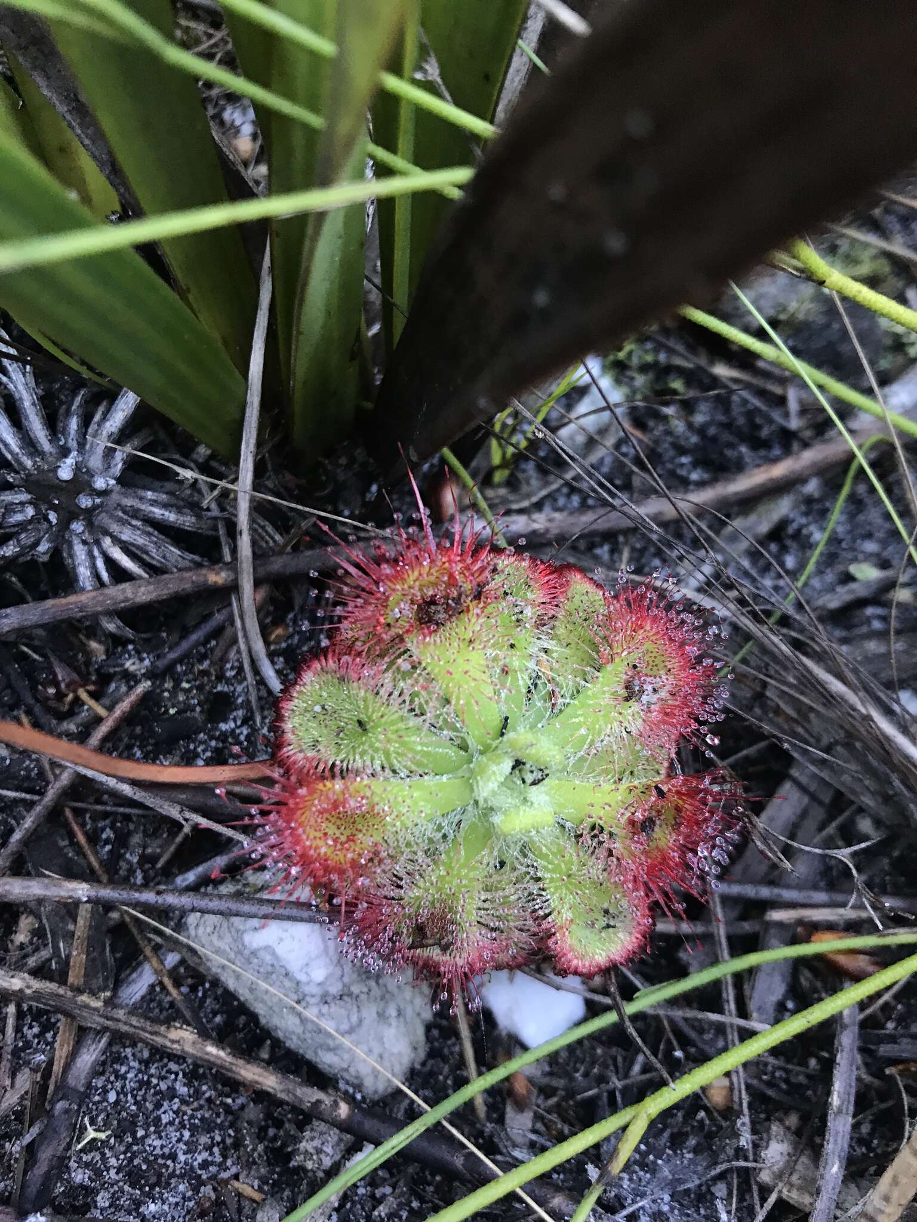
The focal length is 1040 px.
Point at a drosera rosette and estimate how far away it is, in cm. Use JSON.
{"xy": [498, 764], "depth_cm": 9.1}
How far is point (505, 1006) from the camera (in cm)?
10.8
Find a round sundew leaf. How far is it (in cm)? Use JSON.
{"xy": [451, 912], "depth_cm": 8.9}
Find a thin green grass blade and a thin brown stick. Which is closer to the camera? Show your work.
Thin green grass blade: pixel (400, 208), depth: about 9.0 cm
Thin brown stick: pixel (688, 501), depth: about 11.5 cm
Comparison: 9.0 < 11.5
Answer: thin green grass blade
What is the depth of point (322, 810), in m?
0.086
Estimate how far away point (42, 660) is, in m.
0.108
